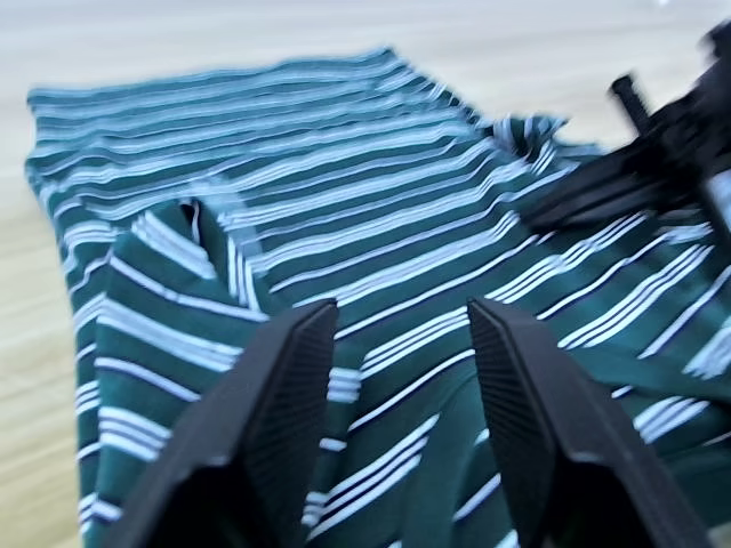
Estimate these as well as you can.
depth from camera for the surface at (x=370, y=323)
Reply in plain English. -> The surface at (x=370, y=323) has a depth from the camera of 177 mm.
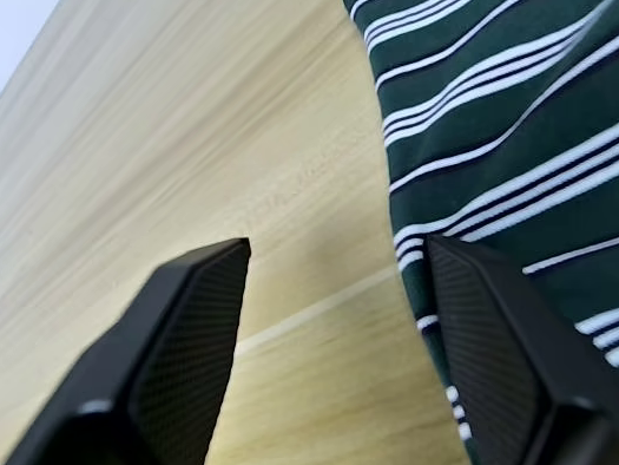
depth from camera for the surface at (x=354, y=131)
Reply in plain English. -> The surface at (x=354, y=131) has a depth from the camera of 132 mm.
